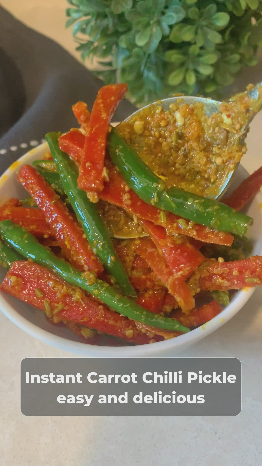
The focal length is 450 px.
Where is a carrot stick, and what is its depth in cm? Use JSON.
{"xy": [137, 204], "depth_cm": 18.5}
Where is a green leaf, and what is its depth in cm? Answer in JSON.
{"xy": [153, 39], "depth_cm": 23.2}
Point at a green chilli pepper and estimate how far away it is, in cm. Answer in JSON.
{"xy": [89, 216], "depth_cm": 19.0}
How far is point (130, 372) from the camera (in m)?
0.194
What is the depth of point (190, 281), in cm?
18.2
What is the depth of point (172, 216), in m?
0.186
